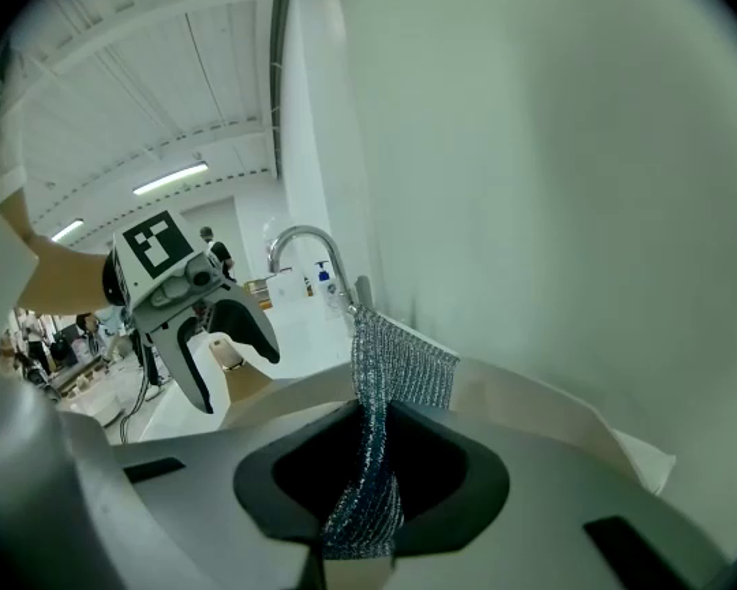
Input: Pixel <264, 339> is how far from the camera? Reply in plain English.
Output: Measured from the camera, pixel <264, 339> is 8.8 inches away.
Input: Pixel <543, 230> is how far from the camera? Reply in plain English.
Output: Measured from the camera, pixel <543, 230> is 8.4 inches away.
Input: Pixel <567, 332> is how far from the camera? Reply in plain English.
Output: Measured from the camera, pixel <567, 332> is 8.1 inches away.
Input: Pixel <238, 215> is how far from the camera? Reply in plain English.
Output: Measured from the camera, pixel <238, 215> is 142.9 inches away.
